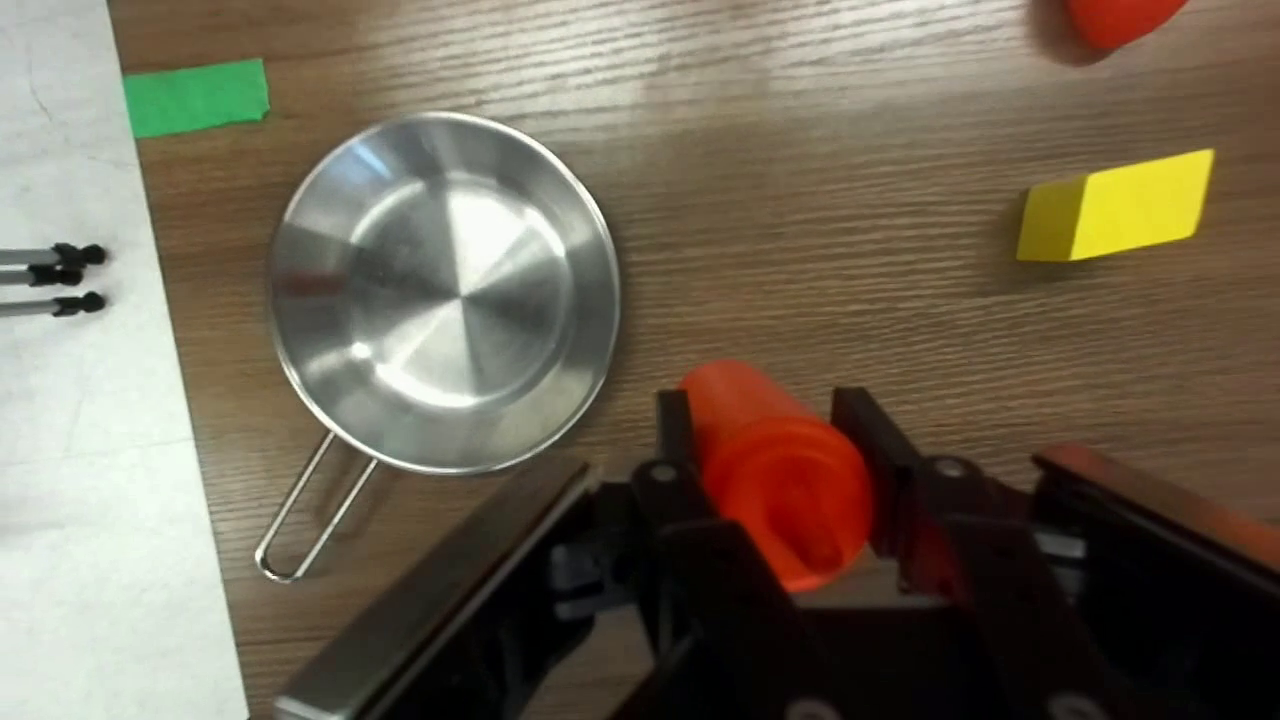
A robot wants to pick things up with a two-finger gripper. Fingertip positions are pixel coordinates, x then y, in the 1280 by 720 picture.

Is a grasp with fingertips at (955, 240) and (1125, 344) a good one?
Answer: No

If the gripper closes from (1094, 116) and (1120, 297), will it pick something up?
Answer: Yes

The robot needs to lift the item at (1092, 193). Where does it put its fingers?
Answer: [[1083, 145], [1098, 277]]

